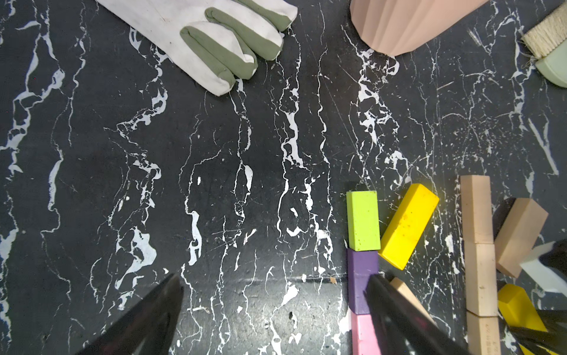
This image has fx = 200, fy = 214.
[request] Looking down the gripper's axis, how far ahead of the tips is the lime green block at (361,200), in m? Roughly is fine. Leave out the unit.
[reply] 0.12
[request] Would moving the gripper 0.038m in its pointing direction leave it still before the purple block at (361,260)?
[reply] Yes.
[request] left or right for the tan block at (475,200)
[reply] right
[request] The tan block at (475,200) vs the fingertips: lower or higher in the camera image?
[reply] Higher.
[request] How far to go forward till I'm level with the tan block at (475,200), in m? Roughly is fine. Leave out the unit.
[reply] 0.14
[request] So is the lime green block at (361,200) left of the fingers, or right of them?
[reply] right
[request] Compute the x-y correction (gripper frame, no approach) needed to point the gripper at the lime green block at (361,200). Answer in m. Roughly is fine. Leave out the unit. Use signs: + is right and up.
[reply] [0.09, -0.04]
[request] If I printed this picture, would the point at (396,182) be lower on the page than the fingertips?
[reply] No.
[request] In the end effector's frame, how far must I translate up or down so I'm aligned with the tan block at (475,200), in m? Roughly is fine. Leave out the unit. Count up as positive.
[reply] -0.04
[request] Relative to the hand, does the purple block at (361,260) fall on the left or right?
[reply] right
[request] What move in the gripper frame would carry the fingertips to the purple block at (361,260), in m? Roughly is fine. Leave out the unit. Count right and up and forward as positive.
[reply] [0.09, -0.09, 0.09]
